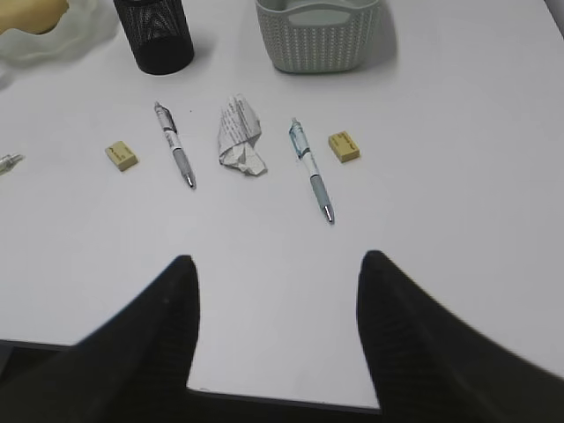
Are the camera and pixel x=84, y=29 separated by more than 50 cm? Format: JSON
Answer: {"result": true}
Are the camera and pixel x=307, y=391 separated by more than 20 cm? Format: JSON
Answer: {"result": true}
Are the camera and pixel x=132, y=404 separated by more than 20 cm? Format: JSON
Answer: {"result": false}
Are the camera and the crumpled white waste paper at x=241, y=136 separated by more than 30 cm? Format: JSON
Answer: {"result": true}
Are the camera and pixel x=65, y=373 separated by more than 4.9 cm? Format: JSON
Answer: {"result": true}
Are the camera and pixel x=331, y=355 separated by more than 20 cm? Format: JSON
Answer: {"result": true}
